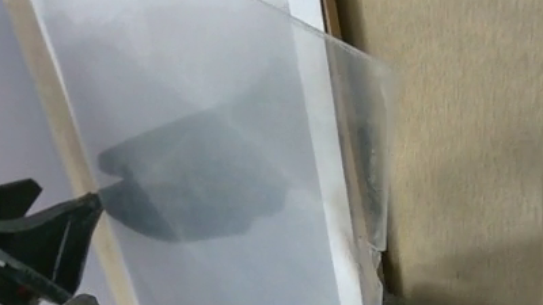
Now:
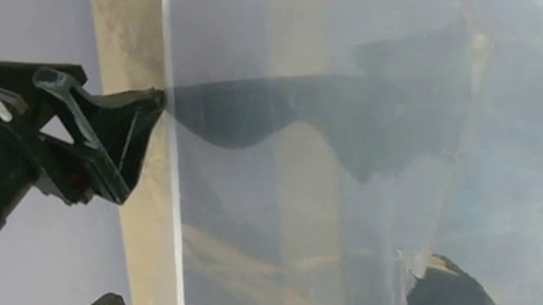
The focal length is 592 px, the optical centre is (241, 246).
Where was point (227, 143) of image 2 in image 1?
[140, 240]
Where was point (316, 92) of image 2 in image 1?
[168, 204]
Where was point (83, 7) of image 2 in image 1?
[43, 112]
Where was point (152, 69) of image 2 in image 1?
[87, 172]
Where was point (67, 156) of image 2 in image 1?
[4, 276]
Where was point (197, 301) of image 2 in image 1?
out of view
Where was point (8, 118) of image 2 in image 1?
out of view
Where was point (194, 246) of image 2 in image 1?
out of view
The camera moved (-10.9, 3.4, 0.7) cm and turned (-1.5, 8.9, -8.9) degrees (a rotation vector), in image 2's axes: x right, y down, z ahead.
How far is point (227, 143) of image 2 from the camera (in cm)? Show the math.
Same point in image 1: (140, 240)
Lens distortion: small
With the camera's turn undone = (140, 240) rotated by (1.5, -8.9, 8.9) degrees = (46, 200)
Shift in x = 46 - 227 = -181 px
Pixels from centre = 46 - 241 = -195 px
Depth = (focal length * move right - pixels from centre * move ahead) / shift = (592 * (-10.9) - (-195) * 0.7) / (-181) = (-6452.8 - (-136.5)) / (-181) = -6316.3 / (-181) = 34.9 cm
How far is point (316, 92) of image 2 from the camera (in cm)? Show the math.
Same point in image 1: (168, 204)
Lens distortion: small
With the camera's turn undone = (168, 204) rotated by (1.5, -8.9, 8.9) degrees = (81, 168)
Shift in x = 81 - 316 = -235 px
Pixels from centre = 81 - 241 = -160 px
Depth = (focal length * move right - pixels from centre * move ahead) / shift = (592 * (-10.9) - (-160) * 0.7) / (-235) = (-6452.8 - (-112)) / (-235) = -6340.8 / (-235) = 27.0 cm
